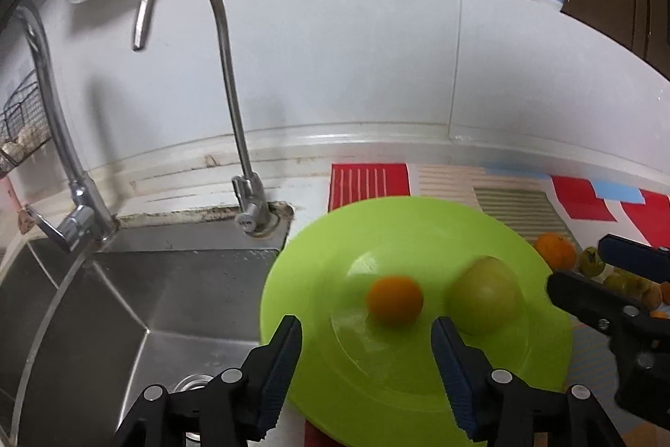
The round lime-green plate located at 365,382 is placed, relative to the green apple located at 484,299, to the left in this shot.
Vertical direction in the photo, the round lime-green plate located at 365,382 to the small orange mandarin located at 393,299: up.
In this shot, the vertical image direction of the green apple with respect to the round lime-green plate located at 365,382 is up.
